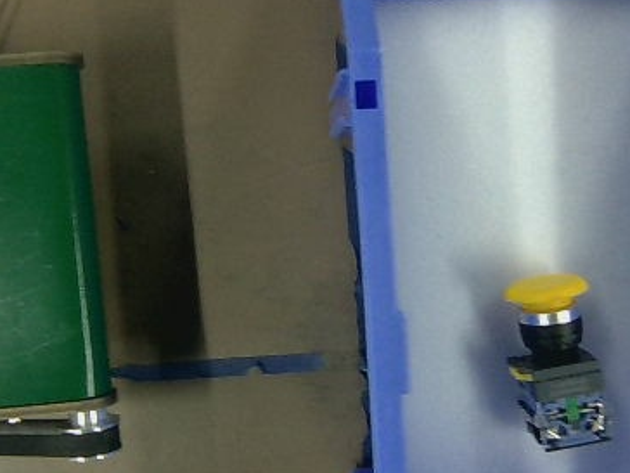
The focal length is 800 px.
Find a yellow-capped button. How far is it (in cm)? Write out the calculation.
Pixel: (549, 291)
Edge pixels: (504, 293), (582, 293)
Size in the image = 582 - 504 = 78 px
Real size ~ 3.5 cm
Depth = focal length * real size / size in the image = 800 * 3.5 / 78 = 35.9 cm
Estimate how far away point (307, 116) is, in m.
0.426
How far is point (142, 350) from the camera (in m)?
0.430
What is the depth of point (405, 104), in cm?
39.7
